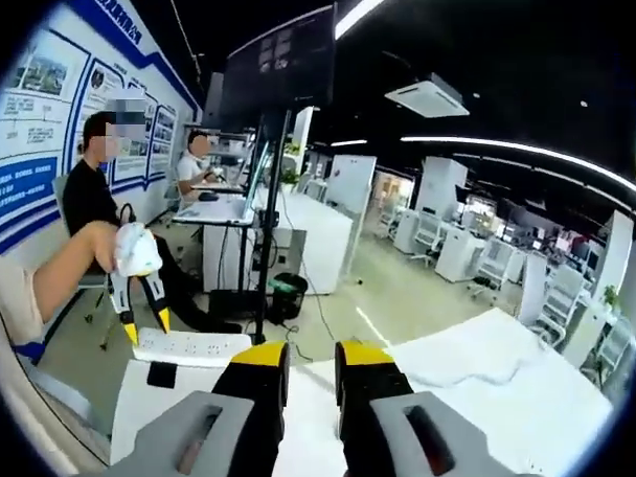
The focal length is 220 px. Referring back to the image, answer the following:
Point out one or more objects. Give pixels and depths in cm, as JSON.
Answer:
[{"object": "dark screen", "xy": [281, 62], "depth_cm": 53.5}]

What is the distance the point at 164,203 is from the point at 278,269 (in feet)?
9.862

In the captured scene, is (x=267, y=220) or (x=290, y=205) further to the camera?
(x=290, y=205)

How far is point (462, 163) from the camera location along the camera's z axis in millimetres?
4446

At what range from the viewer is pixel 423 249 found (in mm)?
3689

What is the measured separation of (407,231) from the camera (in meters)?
3.895

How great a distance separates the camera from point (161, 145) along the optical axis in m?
2.699

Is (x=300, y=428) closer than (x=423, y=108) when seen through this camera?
Yes

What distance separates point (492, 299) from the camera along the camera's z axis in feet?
8.403

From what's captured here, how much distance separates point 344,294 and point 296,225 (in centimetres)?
89.4

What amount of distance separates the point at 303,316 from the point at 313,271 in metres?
0.423

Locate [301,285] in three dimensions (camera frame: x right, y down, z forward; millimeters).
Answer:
(-123, 354, 1647)

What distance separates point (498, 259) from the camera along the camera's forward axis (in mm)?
2384

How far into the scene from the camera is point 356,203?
2.221 metres

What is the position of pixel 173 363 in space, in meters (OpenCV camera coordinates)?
(-0.241, 0.208, 0.265)

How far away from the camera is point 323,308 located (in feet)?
6.038

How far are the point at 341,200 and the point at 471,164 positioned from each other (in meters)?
4.220
